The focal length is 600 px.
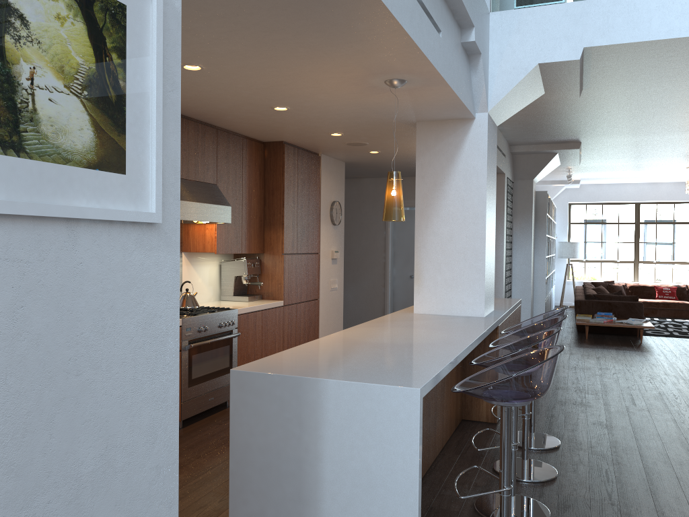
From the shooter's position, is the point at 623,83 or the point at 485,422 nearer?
the point at 485,422

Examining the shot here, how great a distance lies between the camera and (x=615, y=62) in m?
4.99

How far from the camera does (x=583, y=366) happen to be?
7252 millimetres

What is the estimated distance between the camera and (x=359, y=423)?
2.53 meters

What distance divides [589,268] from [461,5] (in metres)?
12.4

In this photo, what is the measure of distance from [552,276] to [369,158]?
7.60 m

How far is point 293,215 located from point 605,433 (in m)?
3.56

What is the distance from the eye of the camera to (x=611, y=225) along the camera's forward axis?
48.0ft

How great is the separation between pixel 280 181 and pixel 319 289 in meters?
1.48

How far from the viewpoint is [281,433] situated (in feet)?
8.75

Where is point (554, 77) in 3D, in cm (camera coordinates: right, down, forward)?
(180, -155, 511)

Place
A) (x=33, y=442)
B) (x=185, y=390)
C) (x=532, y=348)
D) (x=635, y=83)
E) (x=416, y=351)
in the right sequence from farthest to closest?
(x=635, y=83) > (x=185, y=390) > (x=416, y=351) > (x=532, y=348) > (x=33, y=442)

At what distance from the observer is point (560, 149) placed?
8.91m

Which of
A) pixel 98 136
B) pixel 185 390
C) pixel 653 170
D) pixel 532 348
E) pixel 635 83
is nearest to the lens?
pixel 98 136

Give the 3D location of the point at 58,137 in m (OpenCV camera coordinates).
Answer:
(-0.47, -0.20, 0.99)

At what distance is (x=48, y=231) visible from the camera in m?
0.98

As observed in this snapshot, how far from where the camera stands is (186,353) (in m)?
4.64

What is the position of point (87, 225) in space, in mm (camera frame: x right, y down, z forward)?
(-457, -59, 1063)

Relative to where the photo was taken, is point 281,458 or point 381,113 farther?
point 381,113

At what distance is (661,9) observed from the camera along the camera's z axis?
441 centimetres

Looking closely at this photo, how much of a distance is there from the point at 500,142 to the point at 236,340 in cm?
470

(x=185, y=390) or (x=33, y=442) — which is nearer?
(x=33, y=442)

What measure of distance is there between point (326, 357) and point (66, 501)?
210 centimetres
